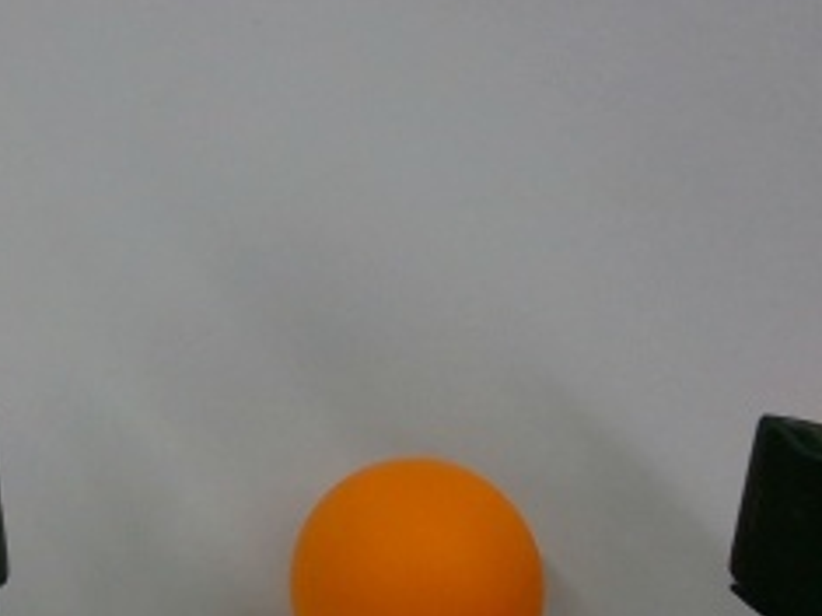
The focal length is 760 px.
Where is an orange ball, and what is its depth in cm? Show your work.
Position in the image: (414, 582)
Edges: (292, 588), (540, 588)
Apparent size = 540 - 292 = 248 px
Actual size ≈ 3.7 cm
Distance = focal length × actual size / apparent size = 760 × 3.7 / 248 = 11.3 cm
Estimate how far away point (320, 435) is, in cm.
15.5
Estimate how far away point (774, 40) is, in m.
0.22
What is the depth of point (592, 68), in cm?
21.0
